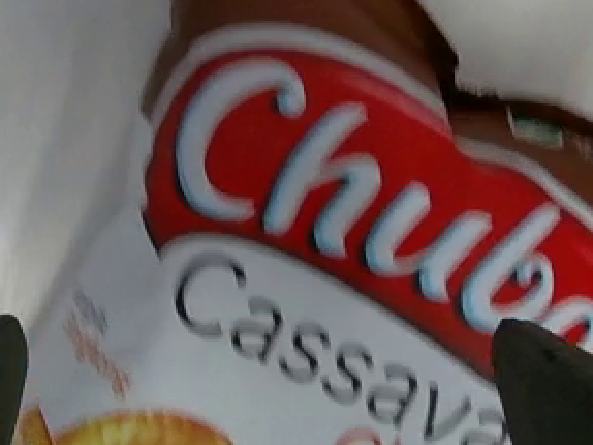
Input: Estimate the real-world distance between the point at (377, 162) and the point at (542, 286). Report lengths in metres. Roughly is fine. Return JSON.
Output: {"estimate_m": 0.05}
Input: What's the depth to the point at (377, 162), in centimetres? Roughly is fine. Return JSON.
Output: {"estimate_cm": 18}
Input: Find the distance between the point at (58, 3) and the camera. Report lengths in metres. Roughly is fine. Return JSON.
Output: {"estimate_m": 0.22}
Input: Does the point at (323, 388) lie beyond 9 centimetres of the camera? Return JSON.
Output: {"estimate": true}
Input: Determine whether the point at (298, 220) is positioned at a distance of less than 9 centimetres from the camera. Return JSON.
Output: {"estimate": false}
